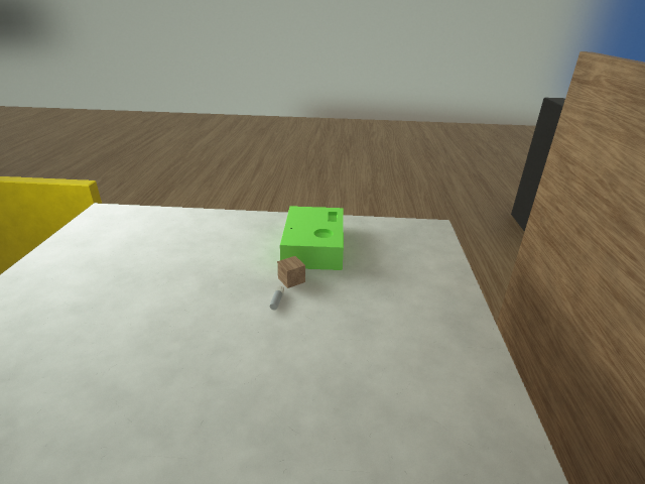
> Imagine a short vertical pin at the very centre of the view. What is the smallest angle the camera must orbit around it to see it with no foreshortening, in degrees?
30 deg.
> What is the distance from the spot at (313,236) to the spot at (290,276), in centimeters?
10.4 cm.
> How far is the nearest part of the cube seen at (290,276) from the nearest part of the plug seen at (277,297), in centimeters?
1.1 cm.
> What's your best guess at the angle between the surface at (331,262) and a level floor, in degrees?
90 deg.
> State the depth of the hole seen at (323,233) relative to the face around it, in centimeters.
0.8 cm.
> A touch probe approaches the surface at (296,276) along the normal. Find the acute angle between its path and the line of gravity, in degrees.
90 deg.
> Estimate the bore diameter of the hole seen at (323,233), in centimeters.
3.6 cm.
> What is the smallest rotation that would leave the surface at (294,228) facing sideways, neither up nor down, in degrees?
90 deg.
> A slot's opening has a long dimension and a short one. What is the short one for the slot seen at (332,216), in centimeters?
1.8 cm.
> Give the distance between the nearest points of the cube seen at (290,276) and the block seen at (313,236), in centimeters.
1.3 cm.
